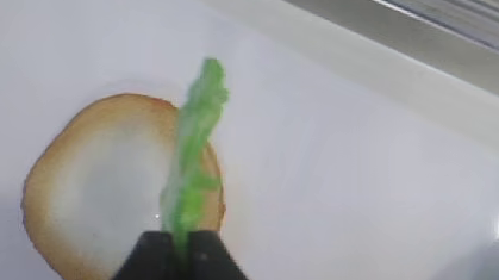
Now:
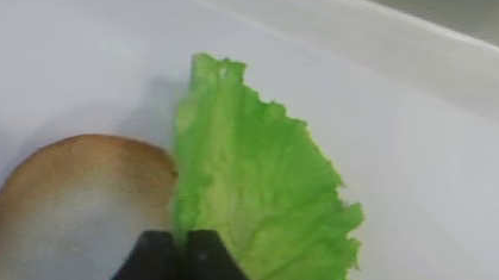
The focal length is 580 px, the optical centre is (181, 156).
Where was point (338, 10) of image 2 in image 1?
[309, 27]
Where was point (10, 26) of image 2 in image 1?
[82, 19]
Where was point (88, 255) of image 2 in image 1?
[121, 174]
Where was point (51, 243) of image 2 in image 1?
[96, 165]
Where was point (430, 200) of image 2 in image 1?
[358, 160]
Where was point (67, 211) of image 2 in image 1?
[109, 143]
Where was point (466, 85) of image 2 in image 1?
[389, 84]
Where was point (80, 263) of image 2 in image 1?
[115, 179]
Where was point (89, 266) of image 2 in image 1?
[121, 181]
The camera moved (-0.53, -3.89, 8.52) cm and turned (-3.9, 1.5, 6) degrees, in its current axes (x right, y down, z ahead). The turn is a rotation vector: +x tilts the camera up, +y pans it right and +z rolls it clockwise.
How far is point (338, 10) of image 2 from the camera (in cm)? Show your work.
Same point in image 1: (309, 27)
Lens distortion: small
With the camera's turn undone = (309, 27) rotated by (3.9, -1.5, -6) degrees = (279, -26)
Shift in x = 279 - 338 = -59 px
Pixels from centre = 279 - 181 = 98 px
Depth = (focal length × move right - pixels from centre × move ahead) / shift = (580 × (-0.53) - 98 × 8.52) / (-59) = (-307.4 - 834.96) / (-59) = -1142.36 / (-59) = 19.4 cm
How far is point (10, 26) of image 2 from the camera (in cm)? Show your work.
Same point in image 1: (82, 19)
Lens distortion: small
With the camera's turn undone = (82, 19) rotated by (3.9, -1.5, -6) degrees = (48, -12)
Shift in x = 48 - 10 = 38 px
Pixels from centre = 48 - 181 = -133 px
Depth = (focal length × move right - pixels from centre × move ahead) / shift = (580 × (-0.53) - (-133) × 8.52) / 38 = (-307.4 - (-1133.16)) / 38 = 825.76 / 38 = 21.7 cm
